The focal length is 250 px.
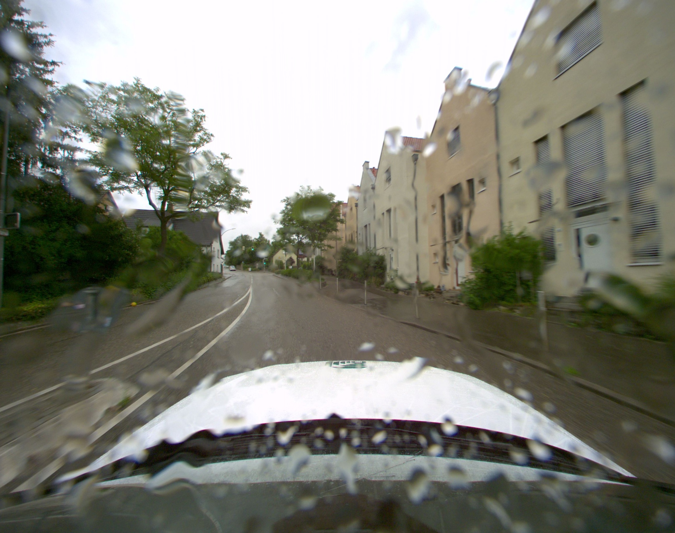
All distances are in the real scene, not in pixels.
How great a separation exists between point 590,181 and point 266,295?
545 inches

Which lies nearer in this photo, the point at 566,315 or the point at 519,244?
the point at 566,315

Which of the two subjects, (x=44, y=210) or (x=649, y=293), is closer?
(x=649, y=293)

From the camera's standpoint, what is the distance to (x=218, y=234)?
38604 millimetres

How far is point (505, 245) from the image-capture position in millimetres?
7831

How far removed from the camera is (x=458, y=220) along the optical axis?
11888 mm

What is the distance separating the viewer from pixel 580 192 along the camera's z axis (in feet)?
22.6

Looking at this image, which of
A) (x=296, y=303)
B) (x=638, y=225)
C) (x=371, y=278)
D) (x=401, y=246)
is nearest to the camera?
(x=638, y=225)

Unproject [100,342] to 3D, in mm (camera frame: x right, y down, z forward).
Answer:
(-5573, 1753, 5821)

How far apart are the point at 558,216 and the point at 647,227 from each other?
1.91 meters

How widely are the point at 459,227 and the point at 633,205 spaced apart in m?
6.30

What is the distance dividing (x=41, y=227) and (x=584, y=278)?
19576mm

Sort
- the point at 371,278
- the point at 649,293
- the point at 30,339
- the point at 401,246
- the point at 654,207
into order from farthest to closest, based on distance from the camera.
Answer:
the point at 371,278 > the point at 401,246 > the point at 30,339 > the point at 654,207 > the point at 649,293

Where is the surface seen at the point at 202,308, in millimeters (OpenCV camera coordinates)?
(-5751, 1770, 10390)

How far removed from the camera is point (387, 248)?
17371mm

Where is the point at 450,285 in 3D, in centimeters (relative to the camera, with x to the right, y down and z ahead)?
(530, 100, 1237)

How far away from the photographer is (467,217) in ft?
36.7

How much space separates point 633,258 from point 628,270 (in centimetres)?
35

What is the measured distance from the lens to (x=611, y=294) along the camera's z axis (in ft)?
16.3

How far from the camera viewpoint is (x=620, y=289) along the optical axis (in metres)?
6.01

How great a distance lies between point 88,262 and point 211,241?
2029 centimetres

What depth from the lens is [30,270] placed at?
35.0 ft

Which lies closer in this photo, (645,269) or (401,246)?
(645,269)
